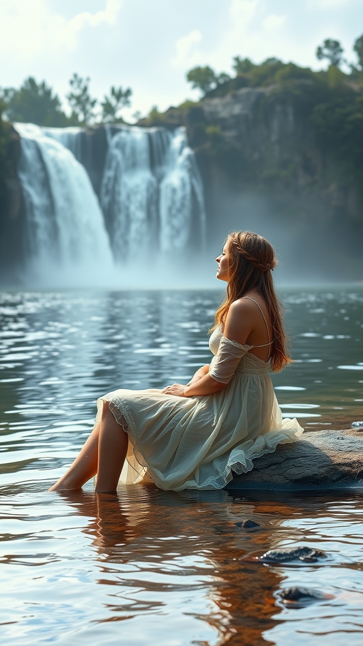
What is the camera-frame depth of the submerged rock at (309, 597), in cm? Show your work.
Opposite edges: (279, 596), (334, 596)
Real size across the line of sight ~ 21.5 cm
Size in the image = 334 - 279 = 55 px
Focal length ~ 760 px
Depth = focal length * real size / size in the image = 760 * 21.5 / 55 = 297.1 cm
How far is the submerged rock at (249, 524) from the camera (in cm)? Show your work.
Opposite edges: (234, 523), (260, 526)
Real size across the line of sight ~ 13.8 cm
Size in the image = sqrt((260 - 234)**2 + (526 - 523)**2) = 26 px
Depth = focal length * real size / size in the image = 760 * 13.8 / 26 = 403.4 cm
